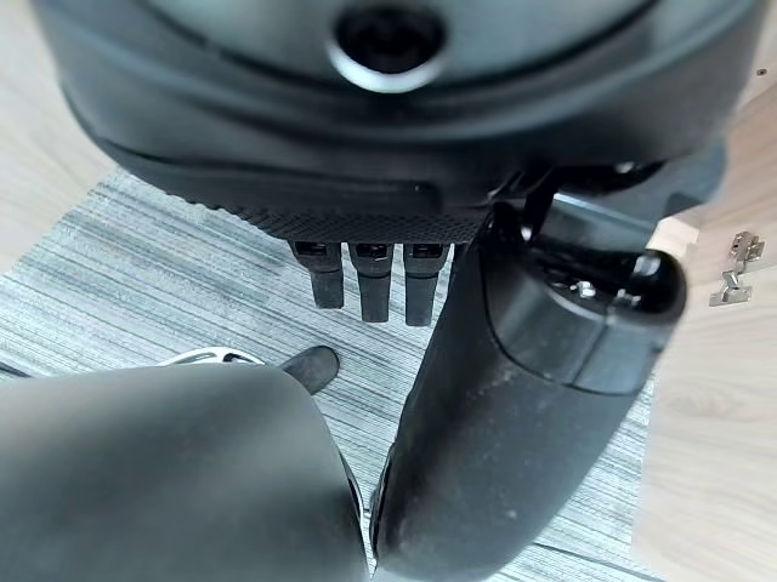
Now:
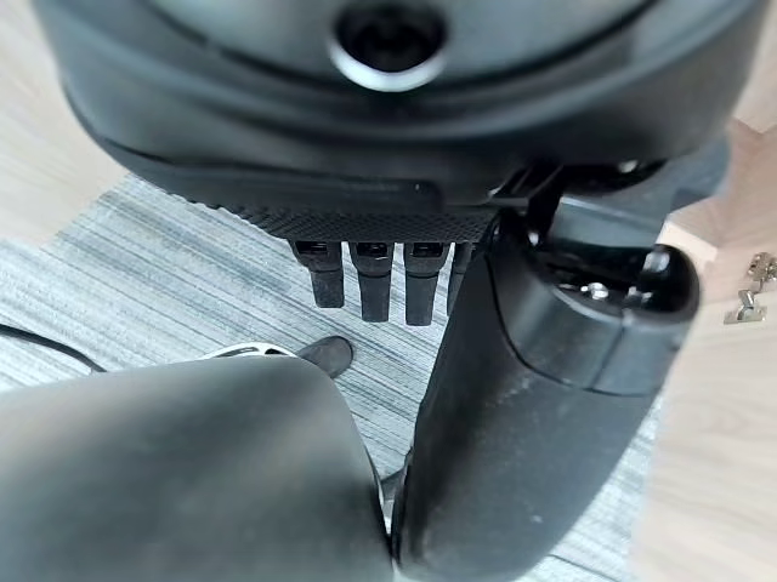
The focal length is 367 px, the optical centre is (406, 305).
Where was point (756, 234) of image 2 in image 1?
[737, 212]
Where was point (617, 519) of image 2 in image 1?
[617, 508]
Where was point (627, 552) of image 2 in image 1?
[630, 540]
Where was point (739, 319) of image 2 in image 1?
[725, 300]
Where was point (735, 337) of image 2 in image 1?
[721, 319]
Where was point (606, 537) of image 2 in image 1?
[608, 526]
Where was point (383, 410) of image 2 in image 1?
[373, 417]
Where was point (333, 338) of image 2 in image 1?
[317, 348]
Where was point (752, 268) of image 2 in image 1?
[734, 248]
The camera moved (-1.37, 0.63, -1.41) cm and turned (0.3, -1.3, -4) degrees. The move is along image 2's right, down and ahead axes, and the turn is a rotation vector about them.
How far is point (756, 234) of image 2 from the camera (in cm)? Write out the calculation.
Match in image 1: (737, 212)
Lens distortion: small
With the camera's turn undone = (737, 212) rotated by (-0.3, 1.3, 4) degrees = (758, 236)
Shift in x = 758 - 756 = 2 px, too small to triangulate
Depth ≈ 49.3 cm
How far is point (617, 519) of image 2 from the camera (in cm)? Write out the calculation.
Match in image 1: (617, 508)
Lens distortion: small
With the camera's turn undone = (617, 508) rotated by (-0.3, 1.3, 4) degrees = (614, 528)
Shift in y = 528 - 519 = 9 px, too small to triangulate
Depth ≈ 55.5 cm
